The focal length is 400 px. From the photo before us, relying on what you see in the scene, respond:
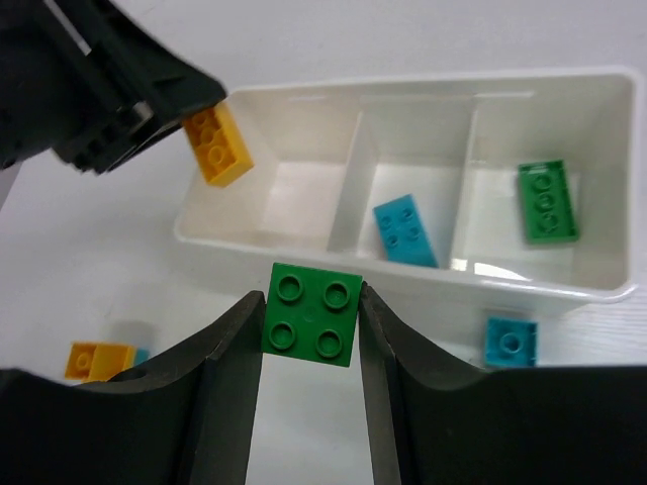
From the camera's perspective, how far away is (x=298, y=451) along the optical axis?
307mm

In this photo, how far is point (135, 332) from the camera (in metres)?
0.404

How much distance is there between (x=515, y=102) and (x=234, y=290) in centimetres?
27.9

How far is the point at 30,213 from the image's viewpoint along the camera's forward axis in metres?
0.542

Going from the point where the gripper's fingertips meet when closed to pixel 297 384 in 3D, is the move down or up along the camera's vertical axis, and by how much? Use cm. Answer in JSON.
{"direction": "down", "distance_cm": 9.5}

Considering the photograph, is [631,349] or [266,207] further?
[266,207]

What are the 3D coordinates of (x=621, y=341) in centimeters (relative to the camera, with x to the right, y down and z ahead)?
(19.4, 6.3, 25.9)

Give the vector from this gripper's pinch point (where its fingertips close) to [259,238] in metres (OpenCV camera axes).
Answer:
(-0.059, -0.025, 0.239)

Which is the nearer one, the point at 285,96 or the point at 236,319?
the point at 236,319

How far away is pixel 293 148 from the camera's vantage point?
1.258ft

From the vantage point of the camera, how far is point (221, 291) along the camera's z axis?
0.384m

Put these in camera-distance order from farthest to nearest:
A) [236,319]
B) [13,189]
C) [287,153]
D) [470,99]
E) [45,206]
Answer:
[13,189] > [45,206] > [287,153] > [470,99] > [236,319]

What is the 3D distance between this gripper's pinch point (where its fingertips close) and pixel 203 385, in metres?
0.079

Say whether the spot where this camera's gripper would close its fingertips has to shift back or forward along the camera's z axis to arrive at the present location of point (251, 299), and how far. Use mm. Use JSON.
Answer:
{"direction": "back", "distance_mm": 19}

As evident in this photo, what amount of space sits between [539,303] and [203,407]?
0.762ft

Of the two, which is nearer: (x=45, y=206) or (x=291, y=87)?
(x=291, y=87)

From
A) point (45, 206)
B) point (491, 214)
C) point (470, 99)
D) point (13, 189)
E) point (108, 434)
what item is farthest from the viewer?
point (13, 189)

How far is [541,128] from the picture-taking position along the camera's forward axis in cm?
28.1

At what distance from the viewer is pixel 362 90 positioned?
294mm

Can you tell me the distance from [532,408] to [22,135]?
227mm

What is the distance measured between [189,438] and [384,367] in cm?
3.7

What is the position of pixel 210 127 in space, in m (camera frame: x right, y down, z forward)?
(-0.081, -0.083, 0.282)

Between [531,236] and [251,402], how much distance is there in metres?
0.249

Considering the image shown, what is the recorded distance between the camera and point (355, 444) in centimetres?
29.5

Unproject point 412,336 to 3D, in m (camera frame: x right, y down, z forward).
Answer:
(0.021, 0.022, 0.095)

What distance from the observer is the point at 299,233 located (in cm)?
37.4

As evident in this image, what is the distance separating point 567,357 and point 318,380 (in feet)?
0.591
